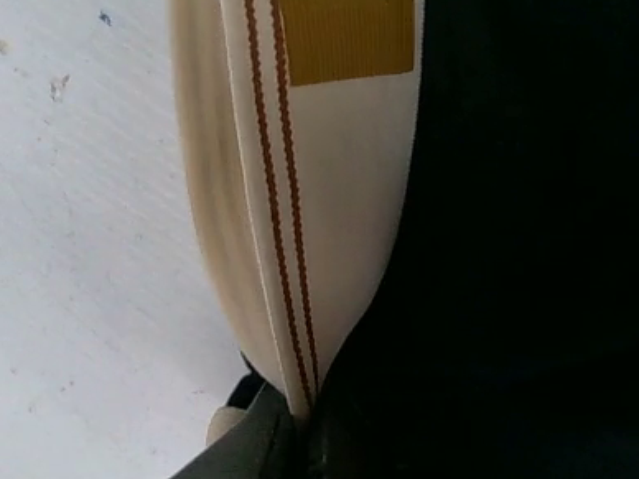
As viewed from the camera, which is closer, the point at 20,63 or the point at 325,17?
the point at 325,17

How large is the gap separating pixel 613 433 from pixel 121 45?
5.04 inches

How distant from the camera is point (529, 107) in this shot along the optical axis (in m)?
0.113

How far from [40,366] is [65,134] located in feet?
0.224

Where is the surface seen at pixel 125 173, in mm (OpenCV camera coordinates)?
(-43, -15, 146)

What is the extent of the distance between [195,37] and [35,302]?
8.8 centimetres

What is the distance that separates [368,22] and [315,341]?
0.058 metres

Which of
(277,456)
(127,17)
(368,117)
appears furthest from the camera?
(127,17)

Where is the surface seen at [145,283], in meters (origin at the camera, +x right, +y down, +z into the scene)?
(-0.042, 0.011, 0.156)

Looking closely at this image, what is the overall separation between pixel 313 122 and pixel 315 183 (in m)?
0.011

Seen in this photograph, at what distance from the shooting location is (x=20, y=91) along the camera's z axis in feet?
0.477

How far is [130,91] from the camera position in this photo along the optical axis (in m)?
0.138

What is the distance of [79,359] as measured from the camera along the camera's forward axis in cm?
17.1

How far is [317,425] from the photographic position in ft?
0.337

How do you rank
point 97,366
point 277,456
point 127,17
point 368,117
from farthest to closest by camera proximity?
1. point 97,366
2. point 127,17
3. point 368,117
4. point 277,456

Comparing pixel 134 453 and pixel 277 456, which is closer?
pixel 277 456

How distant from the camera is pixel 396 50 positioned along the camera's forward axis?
0.354 ft

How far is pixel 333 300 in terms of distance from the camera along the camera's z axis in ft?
0.399

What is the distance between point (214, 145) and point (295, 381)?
48mm

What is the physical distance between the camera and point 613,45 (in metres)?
0.106

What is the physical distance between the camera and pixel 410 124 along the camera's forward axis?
114 mm

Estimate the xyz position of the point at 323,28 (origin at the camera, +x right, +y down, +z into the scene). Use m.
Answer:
(0.001, -0.034, 0.104)

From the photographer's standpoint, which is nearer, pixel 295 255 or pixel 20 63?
pixel 295 255
